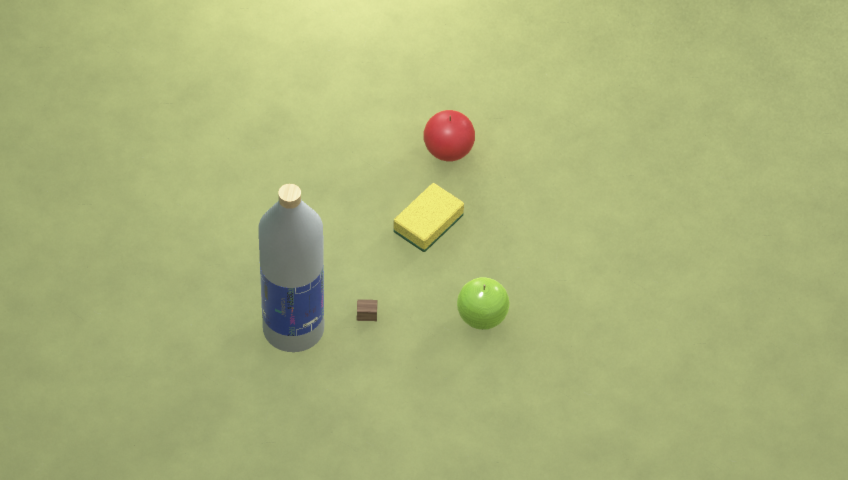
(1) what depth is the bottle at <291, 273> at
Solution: 3.59 m.
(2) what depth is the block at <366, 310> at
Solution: 3.76 m.
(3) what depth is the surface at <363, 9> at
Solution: 4.14 m.
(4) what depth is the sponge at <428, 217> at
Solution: 3.85 m.
